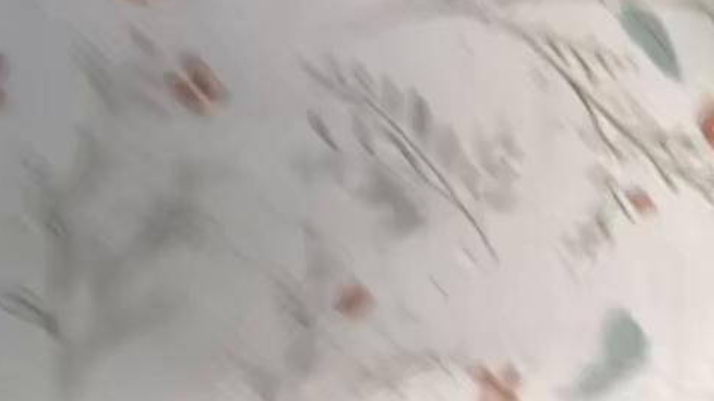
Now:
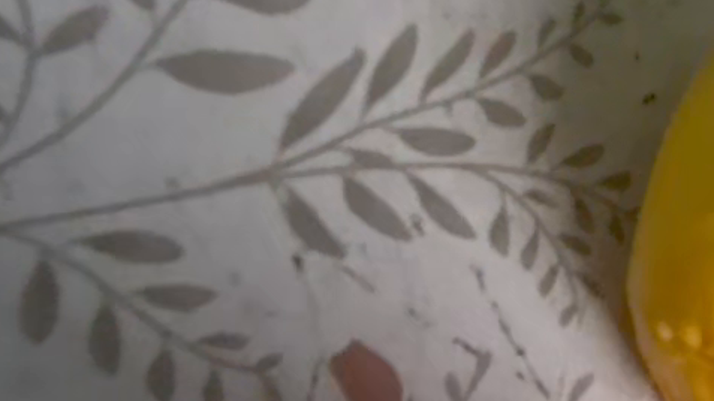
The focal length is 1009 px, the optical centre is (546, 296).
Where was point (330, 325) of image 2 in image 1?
out of view
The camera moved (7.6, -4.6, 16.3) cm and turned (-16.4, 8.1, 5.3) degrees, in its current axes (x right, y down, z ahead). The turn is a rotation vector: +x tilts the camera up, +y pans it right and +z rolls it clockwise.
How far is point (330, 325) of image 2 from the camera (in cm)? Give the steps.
Same point in image 1: out of view, so can't triangulate
Depth by eye ~ 11.2 cm
